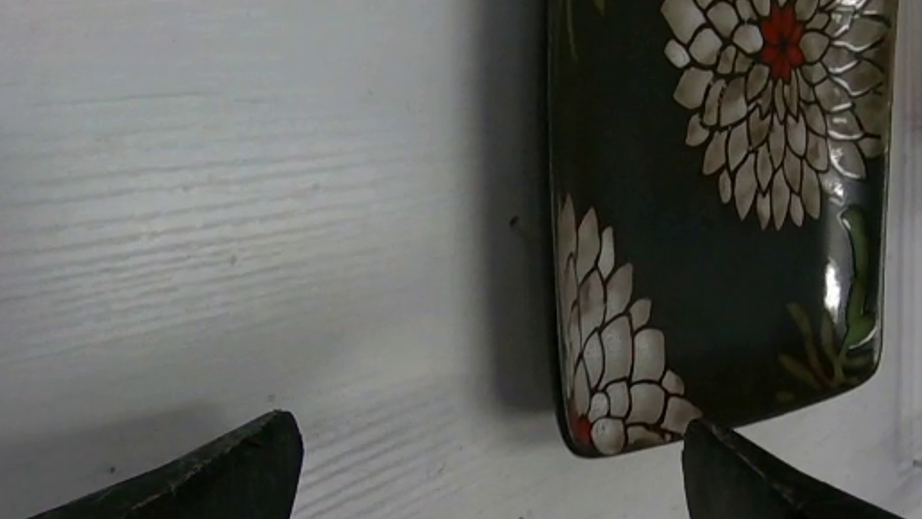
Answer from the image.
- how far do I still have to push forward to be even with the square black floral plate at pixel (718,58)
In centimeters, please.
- Approx. 15.9 cm
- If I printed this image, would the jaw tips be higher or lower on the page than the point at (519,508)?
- Higher
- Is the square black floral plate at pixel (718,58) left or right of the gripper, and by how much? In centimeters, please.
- 7.8 cm right
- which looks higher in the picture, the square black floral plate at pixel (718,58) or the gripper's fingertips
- The square black floral plate at pixel (718,58)
